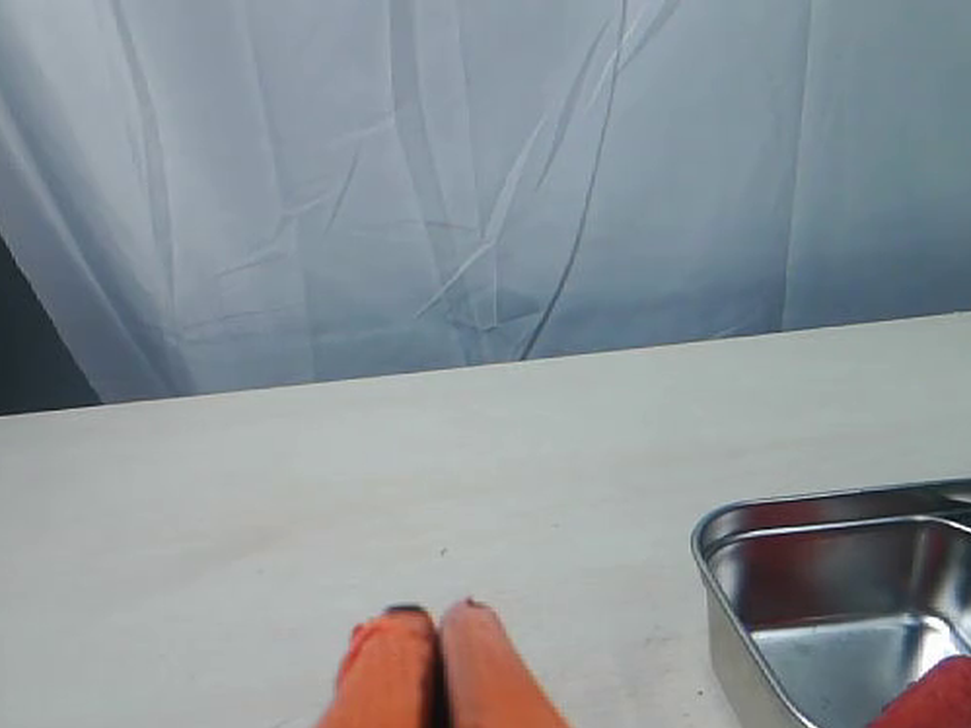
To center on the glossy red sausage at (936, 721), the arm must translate right.
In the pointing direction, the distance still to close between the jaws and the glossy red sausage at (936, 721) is 18.5 cm.
